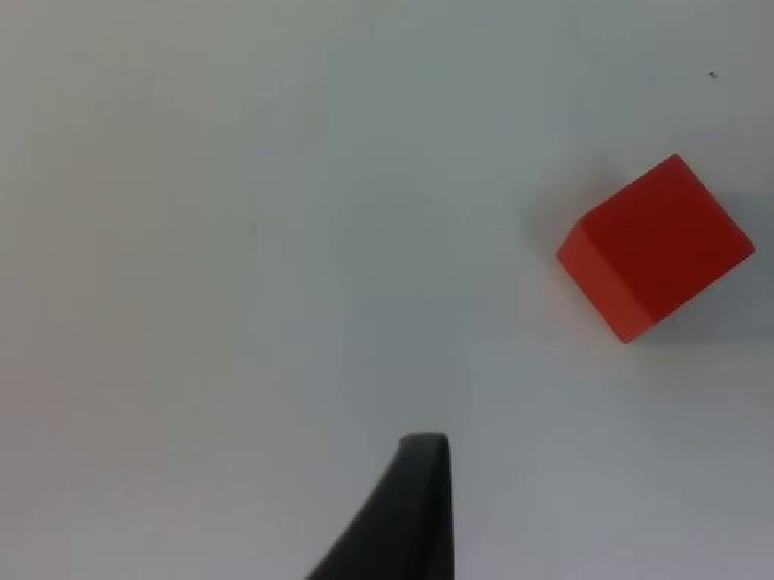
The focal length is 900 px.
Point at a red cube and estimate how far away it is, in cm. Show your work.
Position in the image: (657, 247)
Edge pixels: (584, 295), (715, 200)
Apparent size = √((715 - 584)² + (295 - 200)²) = 162 px
True size ≈ 6.5 cm
Depth = focal length × true size / apparent size = 900 × 6.5 / 162 = 36.1 cm
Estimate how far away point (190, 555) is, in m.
0.33
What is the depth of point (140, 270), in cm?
36.2
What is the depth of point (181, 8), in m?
0.40
